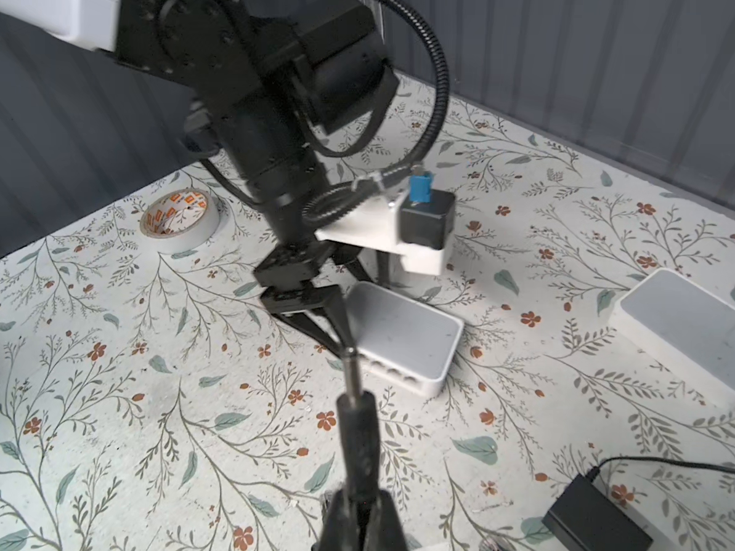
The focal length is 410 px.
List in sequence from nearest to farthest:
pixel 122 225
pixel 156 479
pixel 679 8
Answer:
1. pixel 156 479
2. pixel 679 8
3. pixel 122 225

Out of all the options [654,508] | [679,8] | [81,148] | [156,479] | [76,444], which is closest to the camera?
[654,508]

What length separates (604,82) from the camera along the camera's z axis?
1.643ft

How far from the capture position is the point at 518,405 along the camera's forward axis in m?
0.33

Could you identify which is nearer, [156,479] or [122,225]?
[156,479]

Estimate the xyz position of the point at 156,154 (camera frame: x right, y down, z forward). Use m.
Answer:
(-0.341, -0.184, 0.668)

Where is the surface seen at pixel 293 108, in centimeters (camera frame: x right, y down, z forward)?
(-5.1, -10.8, 28.7)

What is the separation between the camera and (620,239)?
1.396 ft

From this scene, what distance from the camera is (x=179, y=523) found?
0.31 m

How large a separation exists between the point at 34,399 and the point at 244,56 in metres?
0.37

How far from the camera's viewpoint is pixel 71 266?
20.11 inches

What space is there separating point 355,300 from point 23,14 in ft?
0.92

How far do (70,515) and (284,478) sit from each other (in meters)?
0.17

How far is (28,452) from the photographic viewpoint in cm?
35.9

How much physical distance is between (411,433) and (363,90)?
0.793 ft

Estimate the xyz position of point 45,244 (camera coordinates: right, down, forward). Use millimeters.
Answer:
(-427, -39, 547)

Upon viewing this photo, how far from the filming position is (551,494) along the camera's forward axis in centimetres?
28.8

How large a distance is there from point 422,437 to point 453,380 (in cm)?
5.3

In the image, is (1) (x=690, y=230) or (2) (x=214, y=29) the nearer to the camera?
(2) (x=214, y=29)

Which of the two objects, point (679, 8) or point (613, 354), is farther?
point (679, 8)

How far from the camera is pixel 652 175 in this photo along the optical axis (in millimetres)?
510

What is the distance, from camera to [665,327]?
332mm

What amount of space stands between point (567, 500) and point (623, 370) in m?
0.13
